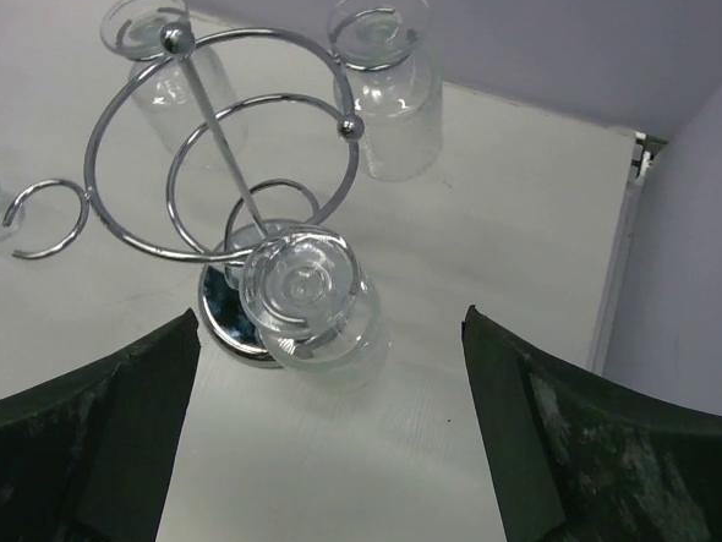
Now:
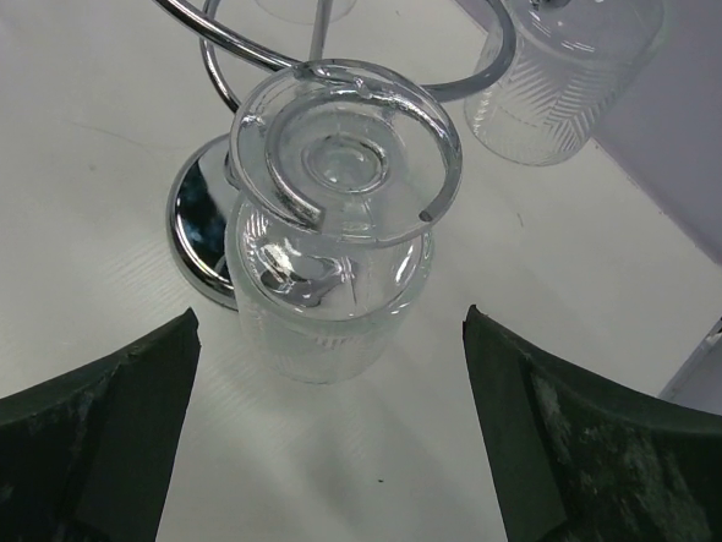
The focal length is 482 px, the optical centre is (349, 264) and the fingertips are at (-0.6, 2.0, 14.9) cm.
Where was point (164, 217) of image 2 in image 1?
[206, 330]
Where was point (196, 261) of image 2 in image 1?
[242, 348]
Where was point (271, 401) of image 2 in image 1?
[346, 414]
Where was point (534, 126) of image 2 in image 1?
[405, 154]
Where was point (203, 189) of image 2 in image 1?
[220, 296]
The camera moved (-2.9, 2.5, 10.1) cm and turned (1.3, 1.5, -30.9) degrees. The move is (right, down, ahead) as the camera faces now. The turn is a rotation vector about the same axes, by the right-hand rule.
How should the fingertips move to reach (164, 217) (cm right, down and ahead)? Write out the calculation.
In image 1: (206, 330)
Lens distortion: small
With the camera's turn undone = (206, 330) rotated by (-1.3, -1.5, 30.9) degrees = (176, 254)
Disparity in y = 254 - 217 = 37 px
Pixels from centre = 254 - 264 = -10 px
Depth = (focal length · move down - pixels from centre · move ahead) / disparity = (482 · 2.5 - (-10) · 10.1) / 37 = (1205 - (-101)) / 37 = 1306 / 37 = 35.3 cm
Right of the camera ≈ -13.7 cm
Down from the camera ≈ -3.5 cm
From the fingertips = (right, down, depth) - fingertips = (-13.7, -3.5, 35.3) - (-0.6, 2.0, 14.9) = (-13.1, -5.5, 20.4) cm
Between the fingers? no
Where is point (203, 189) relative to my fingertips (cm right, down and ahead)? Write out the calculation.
In image 1: (220, 296)
Lens distortion: small
With the camera's turn undone = (220, 296) rotated by (-1.3, -1.5, 30.9) degrees = (206, 232)
Disparity in y = 232 - 189 = 43 px
Pixels from centre = 232 - 264 = -32 px
Depth = (focal length · move down - pixels from centre · move ahead) / disparity = (482 · 2.5 - (-32) · 10.1) / 43 = (1205 - (-323.2)) / 43 = 1528.2 / 43 = 35.5 cm
Right of the camera = (x - centre x) · depth / focal length = (203 - 349) · 35.5 / 482 = -10.8 cm
Down from the camera = (y - centre y) · depth / focal length = (189 - 264) · 35.5 / 482 = -5.5 cm
From the fingertips = (right, down, depth) - fingertips = (-10.8, -5.5, 35.5) - (-0.6, 2.0, 14.9) = (-10.2, -7.5, 20.6) cm
Between the fingers? no
